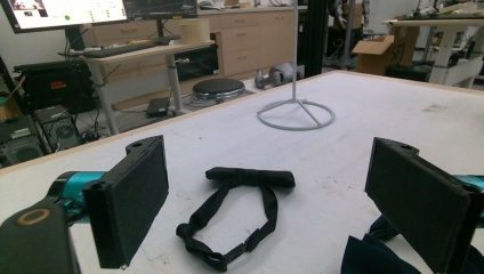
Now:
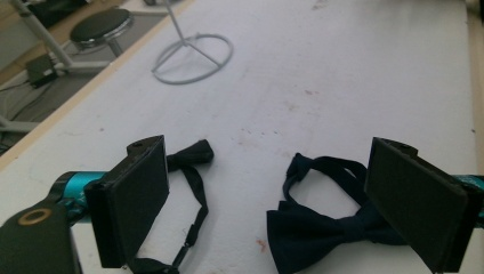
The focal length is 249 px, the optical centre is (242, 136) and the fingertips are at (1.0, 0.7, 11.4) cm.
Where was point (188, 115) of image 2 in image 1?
[279, 151]
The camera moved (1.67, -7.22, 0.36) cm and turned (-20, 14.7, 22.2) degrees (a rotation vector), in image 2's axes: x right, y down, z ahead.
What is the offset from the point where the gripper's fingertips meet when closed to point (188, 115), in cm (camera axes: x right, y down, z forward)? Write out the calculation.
Match in image 1: (279, 151)
Lens distortion: small
Corrected for the turn = (279, 151) rotated by (20, -14.7, -22.2) degrees = (202, 61)
Shift in y = 61 - 115 = -54 px
Pixels from centre = 61 - 136 = -75 px
Depth = (focal length × move down - pixels from centre × move ahead) / shift = (249 × (-7.22) - (-75) × 0.36) / (-54) = (-1797.78 - (-27)) / (-54) = -1770.78 / (-54) = 32.8 cm
Right of the camera = (x - centre x) × depth / focal length = (188 - 242) × 32.8 / 249 = -7.1 cm
Down from the camera = (y - centre y) × depth / focal length = (115 - 136) × 32.8 / 249 = -2.8 cm
From the fingertips = (right, down, depth) - fingertips = (-7.1, -2.8, 32.8) - (1.0, 0.7, 11.4) = (-8.1, -3.5, 21.4) cm
Would closing now pinch that exact spot? no
